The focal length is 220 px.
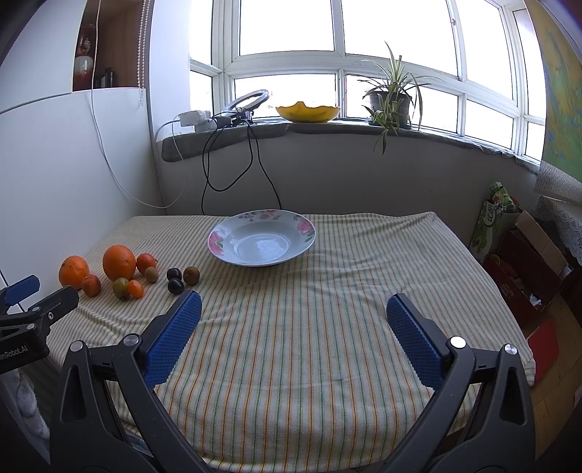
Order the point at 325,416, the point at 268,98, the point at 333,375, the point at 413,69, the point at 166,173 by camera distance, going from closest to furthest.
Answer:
the point at 325,416 → the point at 333,375 → the point at 166,173 → the point at 268,98 → the point at 413,69

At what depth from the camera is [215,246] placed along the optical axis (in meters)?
0.346

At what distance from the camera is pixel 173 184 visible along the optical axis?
0.670 m

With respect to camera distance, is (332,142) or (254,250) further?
(332,142)

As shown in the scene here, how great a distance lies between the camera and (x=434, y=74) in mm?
986

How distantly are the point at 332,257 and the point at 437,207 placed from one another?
0.530 meters

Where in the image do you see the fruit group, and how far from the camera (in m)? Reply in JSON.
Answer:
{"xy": [120, 272], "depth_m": 0.274}

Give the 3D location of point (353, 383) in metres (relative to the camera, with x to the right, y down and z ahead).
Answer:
(0.057, 0.144, 0.167)

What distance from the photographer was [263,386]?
0.557 ft

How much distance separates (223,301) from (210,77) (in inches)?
53.14

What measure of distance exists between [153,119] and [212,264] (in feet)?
1.944

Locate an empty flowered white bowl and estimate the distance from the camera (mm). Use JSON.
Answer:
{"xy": [261, 242], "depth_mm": 390}

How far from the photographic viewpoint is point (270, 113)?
123.2 centimetres

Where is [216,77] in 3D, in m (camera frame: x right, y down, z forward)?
(-0.463, -0.935, 1.088)

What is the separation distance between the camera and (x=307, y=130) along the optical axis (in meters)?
0.573

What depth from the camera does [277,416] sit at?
14.2cm

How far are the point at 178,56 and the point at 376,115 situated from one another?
2.644 feet

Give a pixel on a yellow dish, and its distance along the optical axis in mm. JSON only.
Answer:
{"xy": [307, 113], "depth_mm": 554}

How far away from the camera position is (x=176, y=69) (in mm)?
635

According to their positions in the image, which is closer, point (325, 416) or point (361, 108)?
point (325, 416)

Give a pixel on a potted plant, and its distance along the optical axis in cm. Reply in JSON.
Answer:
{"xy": [391, 98], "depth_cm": 47.6}
